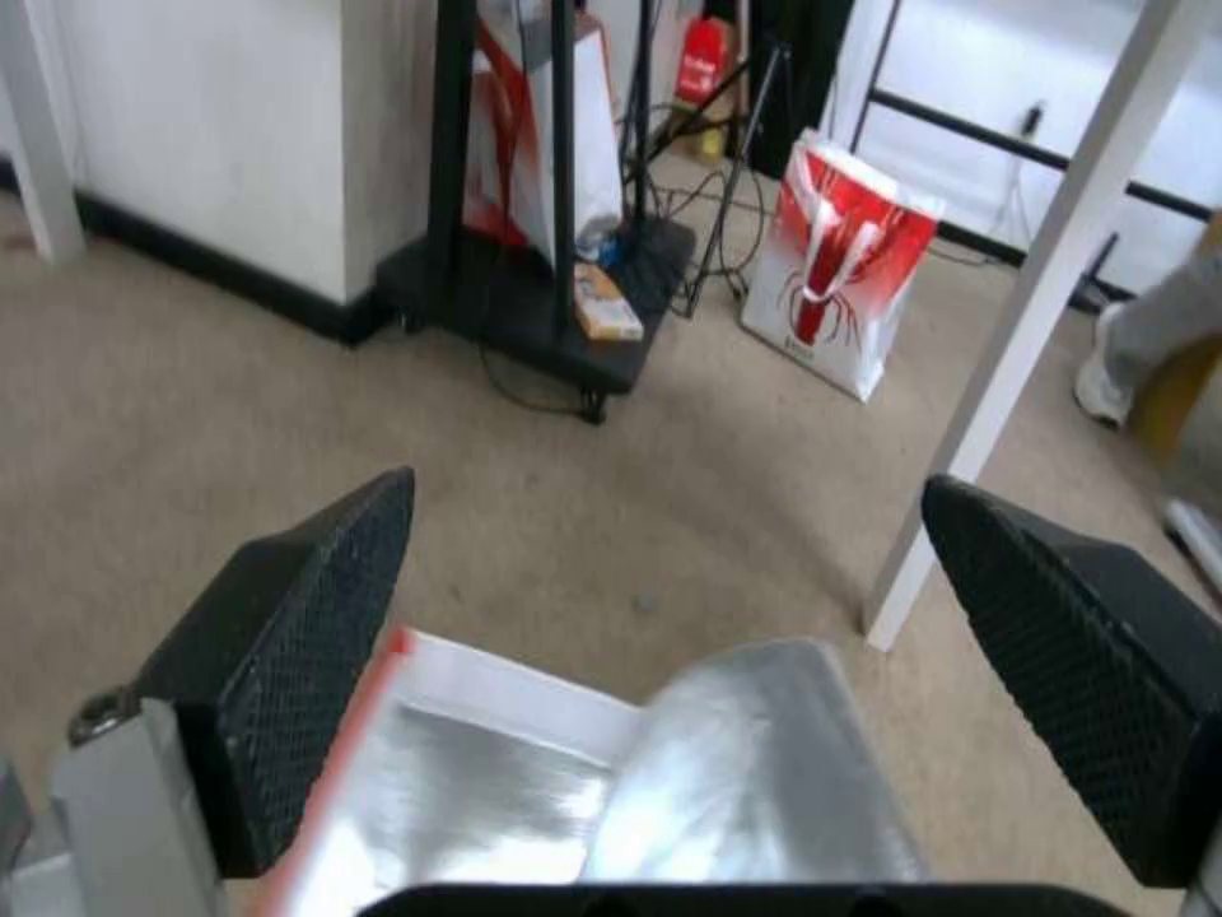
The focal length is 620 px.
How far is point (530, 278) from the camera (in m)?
1.04
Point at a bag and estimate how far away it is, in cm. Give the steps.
Location: (850, 233)
Opposite edges: (765, 239), (904, 291)
Size in the image = √((904 − 765)² + (291 − 239)²) = 148 px
True size ≈ 27.2 cm
Depth = focal length × true size ÷ size in the image = 620 × 27.2 ÷ 148 = 113.9 cm
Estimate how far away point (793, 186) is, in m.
1.19
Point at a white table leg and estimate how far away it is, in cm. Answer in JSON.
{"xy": [1080, 208], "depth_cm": 51.9}
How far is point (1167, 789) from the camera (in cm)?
7.0
